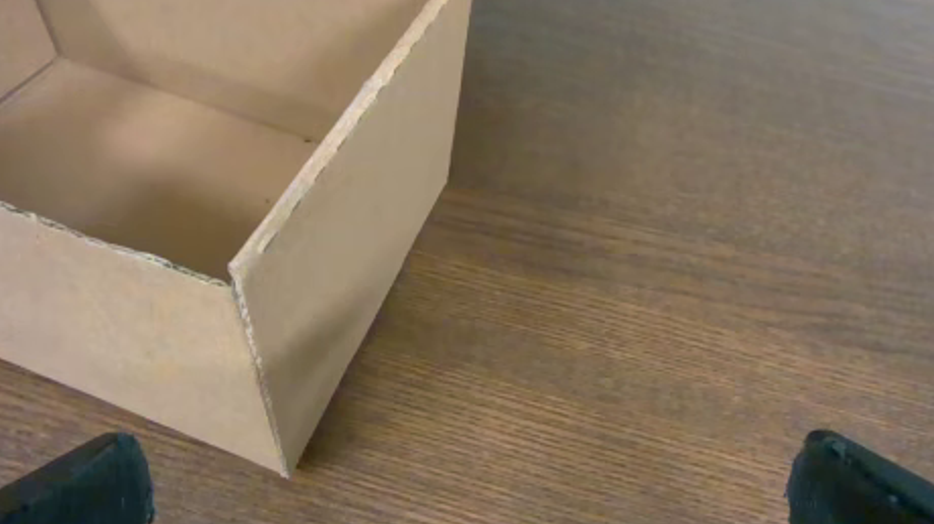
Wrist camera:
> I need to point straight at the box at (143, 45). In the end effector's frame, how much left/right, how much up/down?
138 mm left; 22 mm up
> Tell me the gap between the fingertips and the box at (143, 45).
249 mm
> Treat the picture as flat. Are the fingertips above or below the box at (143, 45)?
below
